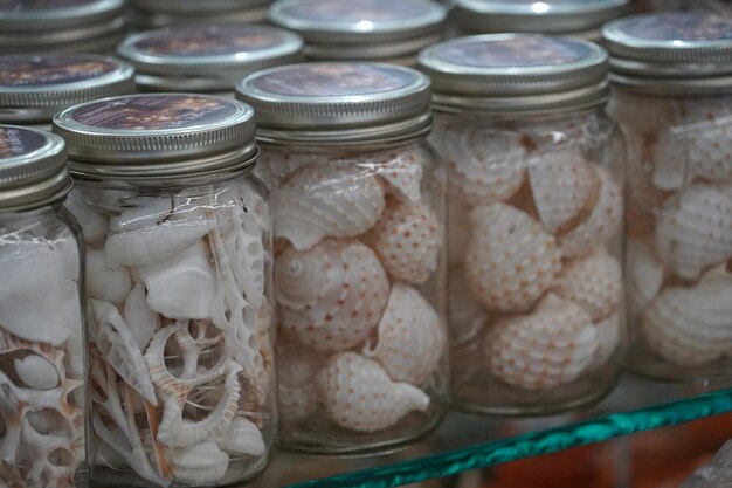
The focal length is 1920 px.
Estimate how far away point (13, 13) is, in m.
0.854
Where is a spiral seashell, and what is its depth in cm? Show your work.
Position in the image: (331, 293)
Edge pixels: (277, 301), (388, 286)
Apparent span = sqrt((388 - 277)^2 + (301 - 286)^2) = 112 px
Actual span: about 4.3 cm
Depth = focal length * actual span / apparent span = 1920 * 4.3 / 112 = 73.7 cm
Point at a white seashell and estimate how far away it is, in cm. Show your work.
Position in the image: (365, 393)
Edge pixels: (317, 378), (425, 410)
Apparent span = sqrt((425 - 317)^2 + (410 - 378)^2) = 113 px
Actual span: about 4.3 cm
Depth = focal length * actual span / apparent span = 1920 * 4.3 / 113 = 73.1 cm
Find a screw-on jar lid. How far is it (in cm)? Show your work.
Position in the image: (157, 136)
Edge pixels: (54, 131), (253, 133)
Apparent span = sqrt((253 - 54)^2 + (133 - 131)^2) = 199 px
Actual span: about 7.1 cm
Depth = focal length * actual span / apparent span = 1920 * 7.1 / 199 = 68.5 cm
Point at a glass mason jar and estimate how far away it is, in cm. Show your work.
Position in the image: (353, 252)
Edge pixels: (339, 62), (367, 448)
Apparent span = sqrt((367 - 339)^2 + (448 - 62)^2) = 387 px
Actual span: about 14.9 cm
Depth = focal length * actual span / apparent span = 1920 * 14.9 / 387 = 73.9 cm
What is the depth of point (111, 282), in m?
0.682
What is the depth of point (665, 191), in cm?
79.5
